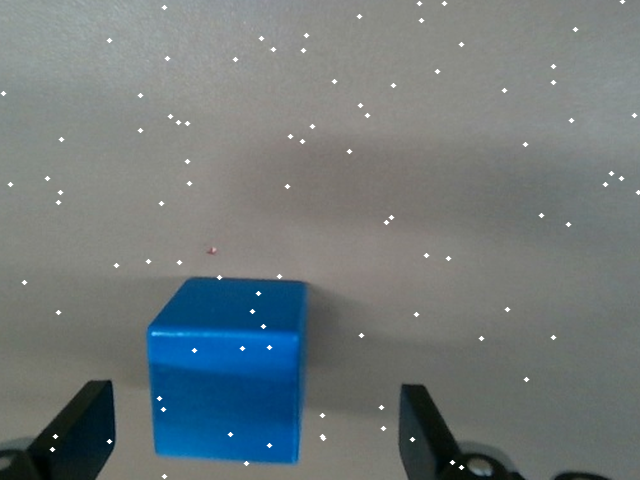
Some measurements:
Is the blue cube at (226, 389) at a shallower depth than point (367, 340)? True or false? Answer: True
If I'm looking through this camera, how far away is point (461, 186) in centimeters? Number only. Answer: 18.8
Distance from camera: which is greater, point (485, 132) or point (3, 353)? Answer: point (3, 353)
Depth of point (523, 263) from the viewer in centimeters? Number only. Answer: 19.6
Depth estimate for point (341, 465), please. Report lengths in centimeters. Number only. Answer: 22.4
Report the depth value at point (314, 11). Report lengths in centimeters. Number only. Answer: 17.1
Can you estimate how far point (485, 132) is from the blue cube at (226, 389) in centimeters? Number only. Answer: 12.8
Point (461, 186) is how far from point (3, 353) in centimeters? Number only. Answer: 20.8
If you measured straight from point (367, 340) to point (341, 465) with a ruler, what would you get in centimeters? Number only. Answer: 6.2
